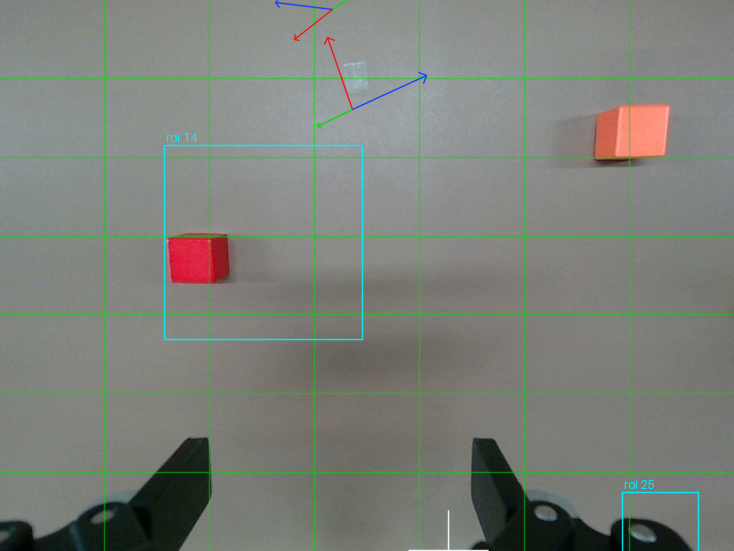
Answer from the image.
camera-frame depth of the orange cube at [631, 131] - 434 millimeters
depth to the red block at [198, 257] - 466 millimeters
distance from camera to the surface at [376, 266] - 511 millimeters
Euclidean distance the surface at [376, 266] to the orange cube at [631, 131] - 293 millimeters
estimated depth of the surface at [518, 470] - 559 millimeters
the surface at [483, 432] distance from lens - 549 millimeters
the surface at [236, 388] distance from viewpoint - 546 millimeters
